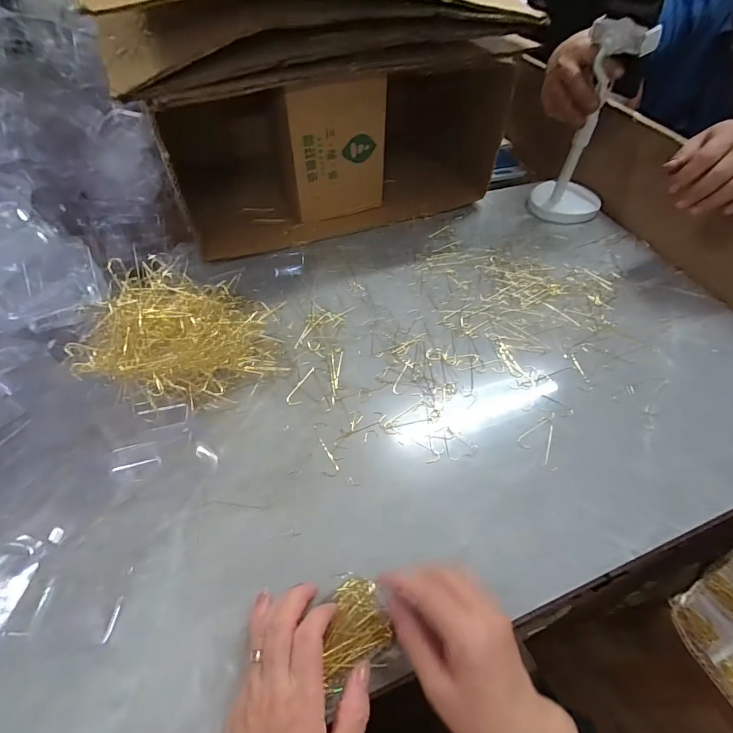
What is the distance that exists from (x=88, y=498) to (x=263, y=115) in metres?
0.660

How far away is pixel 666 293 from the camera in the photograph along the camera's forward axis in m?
0.613

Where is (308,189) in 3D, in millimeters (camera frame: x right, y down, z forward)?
(-91, -276, 639)

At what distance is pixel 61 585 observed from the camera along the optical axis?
339 millimetres

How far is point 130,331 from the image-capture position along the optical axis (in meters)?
0.381

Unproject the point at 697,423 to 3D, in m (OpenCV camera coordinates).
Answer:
(0.378, 0.065, 0.471)

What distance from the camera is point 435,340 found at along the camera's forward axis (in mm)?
531

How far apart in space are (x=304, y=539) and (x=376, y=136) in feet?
1.865

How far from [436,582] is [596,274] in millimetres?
574

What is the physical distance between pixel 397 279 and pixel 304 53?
289 millimetres

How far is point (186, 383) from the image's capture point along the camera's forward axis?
0.418 m

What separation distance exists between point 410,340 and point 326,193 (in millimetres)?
299

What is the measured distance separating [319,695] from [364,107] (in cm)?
66.4

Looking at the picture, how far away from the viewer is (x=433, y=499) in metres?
0.396

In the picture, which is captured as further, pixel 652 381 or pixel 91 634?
pixel 652 381

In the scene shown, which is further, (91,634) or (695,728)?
(695,728)

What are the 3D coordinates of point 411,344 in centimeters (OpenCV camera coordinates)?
(5.7, -2.8, 52.3)

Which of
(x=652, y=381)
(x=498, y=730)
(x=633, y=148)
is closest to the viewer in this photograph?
(x=498, y=730)

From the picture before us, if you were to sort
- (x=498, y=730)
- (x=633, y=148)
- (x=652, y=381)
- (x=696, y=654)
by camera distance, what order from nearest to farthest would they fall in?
(x=498, y=730)
(x=696, y=654)
(x=652, y=381)
(x=633, y=148)

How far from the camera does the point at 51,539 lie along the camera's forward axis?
359 mm

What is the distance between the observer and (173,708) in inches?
11.52

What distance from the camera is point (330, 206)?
2.221ft

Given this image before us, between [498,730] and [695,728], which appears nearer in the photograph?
[498,730]
